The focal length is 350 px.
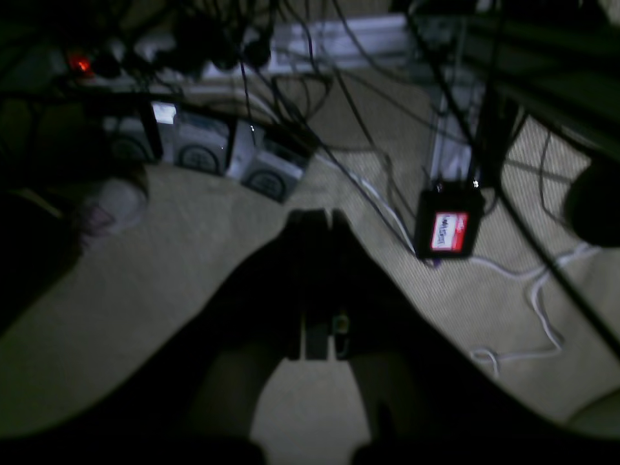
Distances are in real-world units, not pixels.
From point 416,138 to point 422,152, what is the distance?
0.095 ft

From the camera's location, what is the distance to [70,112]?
24.90 inches

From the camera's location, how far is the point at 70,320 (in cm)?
101.4

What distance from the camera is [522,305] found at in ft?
2.788

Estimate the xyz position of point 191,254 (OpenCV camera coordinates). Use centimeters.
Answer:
(-28.1, 5.2, 83.3)

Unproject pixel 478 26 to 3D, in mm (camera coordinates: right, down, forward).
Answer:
(190, -232, 395)

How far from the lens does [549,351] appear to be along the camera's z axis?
926mm

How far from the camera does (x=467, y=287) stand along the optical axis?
2.731 ft

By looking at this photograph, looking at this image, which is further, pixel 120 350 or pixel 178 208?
pixel 120 350

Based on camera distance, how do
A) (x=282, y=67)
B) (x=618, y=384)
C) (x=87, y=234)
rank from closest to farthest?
1. (x=282, y=67)
2. (x=87, y=234)
3. (x=618, y=384)

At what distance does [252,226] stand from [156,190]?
0.213m

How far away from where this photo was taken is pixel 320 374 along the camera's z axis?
94.5 cm

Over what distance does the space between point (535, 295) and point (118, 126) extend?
37.57 inches

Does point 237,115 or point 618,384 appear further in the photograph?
point 618,384

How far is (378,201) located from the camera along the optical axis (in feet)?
2.310

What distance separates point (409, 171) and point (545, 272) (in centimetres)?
42.8

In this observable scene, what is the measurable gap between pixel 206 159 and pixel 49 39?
0.275m

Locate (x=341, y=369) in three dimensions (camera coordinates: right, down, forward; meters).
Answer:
(0.083, 0.366, 0.930)

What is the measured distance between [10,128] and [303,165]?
53.3 cm

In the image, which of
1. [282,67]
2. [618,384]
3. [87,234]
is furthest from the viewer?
[618,384]

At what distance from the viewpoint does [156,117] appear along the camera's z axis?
0.602m

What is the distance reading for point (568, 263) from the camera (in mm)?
764

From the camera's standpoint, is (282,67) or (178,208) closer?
(282,67)
